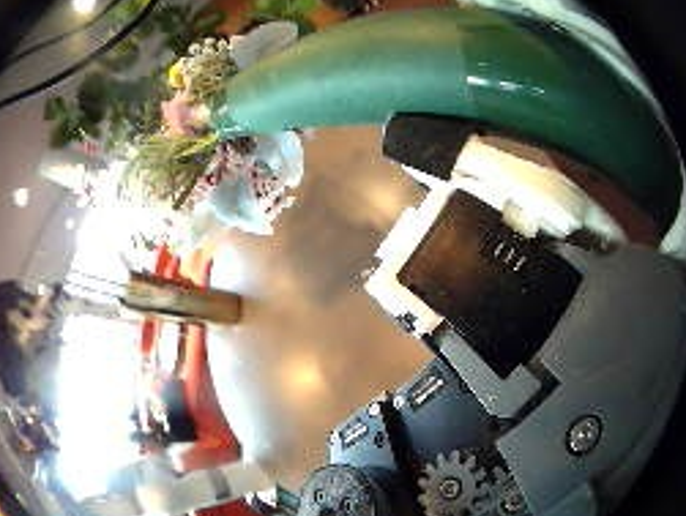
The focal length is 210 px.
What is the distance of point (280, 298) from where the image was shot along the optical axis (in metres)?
0.402

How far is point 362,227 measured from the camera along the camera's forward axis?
340mm

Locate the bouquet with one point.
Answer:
[230,137]

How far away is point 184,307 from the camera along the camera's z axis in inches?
14.01

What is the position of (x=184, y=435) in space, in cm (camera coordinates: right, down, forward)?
(-75.9, 88.3, 60.3)

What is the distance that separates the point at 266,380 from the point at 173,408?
93.8 cm

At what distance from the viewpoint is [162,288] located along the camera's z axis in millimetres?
330

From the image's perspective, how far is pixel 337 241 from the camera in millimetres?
361

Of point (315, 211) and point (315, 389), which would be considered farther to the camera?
point (315, 211)

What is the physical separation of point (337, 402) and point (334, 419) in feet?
0.093

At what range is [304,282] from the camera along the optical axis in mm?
376

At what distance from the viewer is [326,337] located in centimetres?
31.6

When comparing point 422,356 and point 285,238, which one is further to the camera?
point 285,238

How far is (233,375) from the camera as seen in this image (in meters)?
0.422

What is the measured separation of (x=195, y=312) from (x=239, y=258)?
0.214 m

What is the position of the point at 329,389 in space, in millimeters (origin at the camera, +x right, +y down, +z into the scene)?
(-17, 203, 283)

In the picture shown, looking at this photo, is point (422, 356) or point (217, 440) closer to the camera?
point (422, 356)

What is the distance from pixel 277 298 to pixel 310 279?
9.5 cm
